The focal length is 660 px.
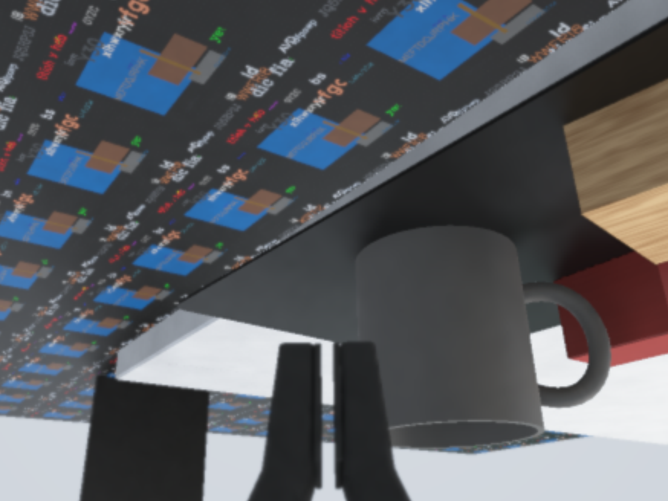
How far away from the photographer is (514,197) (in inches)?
11.28

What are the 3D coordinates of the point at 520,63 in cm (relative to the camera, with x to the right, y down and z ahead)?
(33.1, -33.3, 116.2)

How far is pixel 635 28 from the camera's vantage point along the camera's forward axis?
0.215m

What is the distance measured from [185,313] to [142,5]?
27.90 inches

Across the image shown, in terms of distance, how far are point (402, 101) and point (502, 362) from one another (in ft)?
3.365

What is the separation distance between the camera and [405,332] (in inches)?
11.64

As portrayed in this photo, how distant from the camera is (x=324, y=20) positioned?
1.053 meters

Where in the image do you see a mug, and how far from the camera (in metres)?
(463,338), 0.288 metres

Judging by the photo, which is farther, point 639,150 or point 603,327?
point 603,327

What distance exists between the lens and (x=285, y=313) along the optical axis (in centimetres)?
42.3

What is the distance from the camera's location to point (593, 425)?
0.871 meters

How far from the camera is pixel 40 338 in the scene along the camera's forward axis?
2.607 meters

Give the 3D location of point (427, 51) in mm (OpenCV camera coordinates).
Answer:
(161, -344, 1127)

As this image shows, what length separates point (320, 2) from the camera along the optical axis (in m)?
1.017

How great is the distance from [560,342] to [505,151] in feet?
0.975
